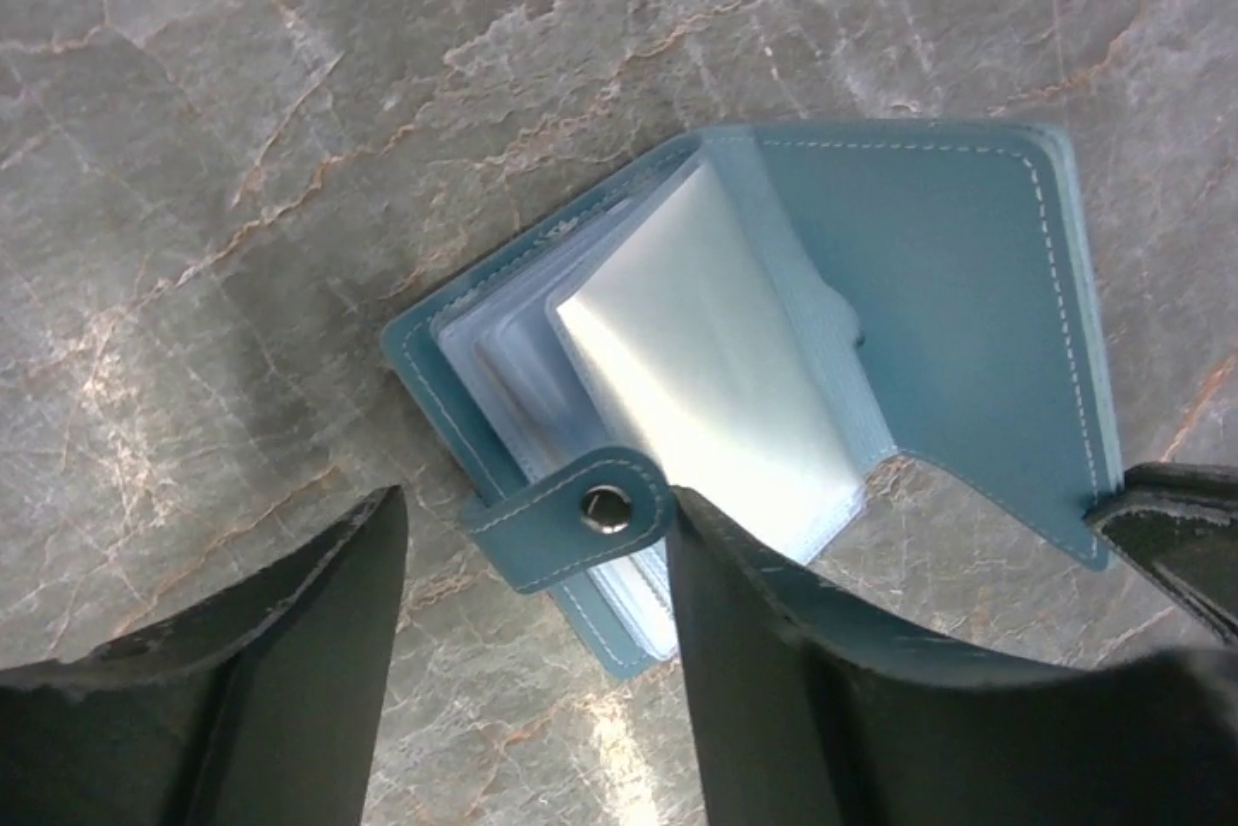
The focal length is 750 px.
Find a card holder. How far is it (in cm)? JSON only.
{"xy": [793, 310], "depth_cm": 16.3}
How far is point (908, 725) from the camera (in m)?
0.052
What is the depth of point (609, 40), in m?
0.158
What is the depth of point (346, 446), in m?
0.159
